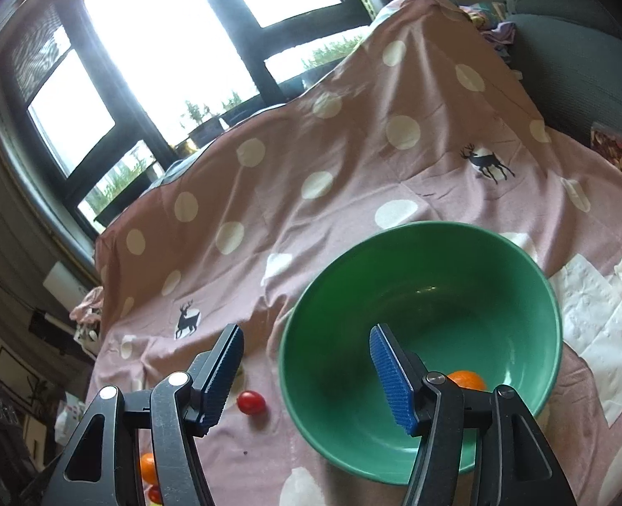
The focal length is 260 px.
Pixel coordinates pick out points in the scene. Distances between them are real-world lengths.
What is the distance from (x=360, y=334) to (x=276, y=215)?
302mm

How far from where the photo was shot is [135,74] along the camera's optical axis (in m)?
0.765

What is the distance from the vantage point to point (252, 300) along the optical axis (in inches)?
12.71

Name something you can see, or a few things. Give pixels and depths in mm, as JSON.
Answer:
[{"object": "orange fruit", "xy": [466, 379], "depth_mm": 140}, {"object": "green bowl", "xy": [498, 276], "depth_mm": 170}, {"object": "red tomato", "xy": [251, 403], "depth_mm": 219}]

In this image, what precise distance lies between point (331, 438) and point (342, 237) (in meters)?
0.277

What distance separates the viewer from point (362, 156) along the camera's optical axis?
1.492ft

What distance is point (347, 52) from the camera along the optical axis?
1012 mm

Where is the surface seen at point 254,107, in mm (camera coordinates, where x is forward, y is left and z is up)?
(1053, 263, 684)

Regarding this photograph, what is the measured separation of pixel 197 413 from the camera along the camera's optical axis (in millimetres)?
61

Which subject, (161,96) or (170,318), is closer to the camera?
(170,318)

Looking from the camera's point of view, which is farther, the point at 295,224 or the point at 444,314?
the point at 295,224

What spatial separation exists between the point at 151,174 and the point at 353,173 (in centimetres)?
110.0

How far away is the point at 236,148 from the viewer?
1.705 feet

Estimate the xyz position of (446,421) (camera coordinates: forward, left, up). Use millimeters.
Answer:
(51, -37, -45)

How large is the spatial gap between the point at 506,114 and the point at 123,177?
59.26 inches

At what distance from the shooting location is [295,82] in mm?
1047

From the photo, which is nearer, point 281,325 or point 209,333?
point 281,325

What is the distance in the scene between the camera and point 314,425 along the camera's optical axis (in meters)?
0.137
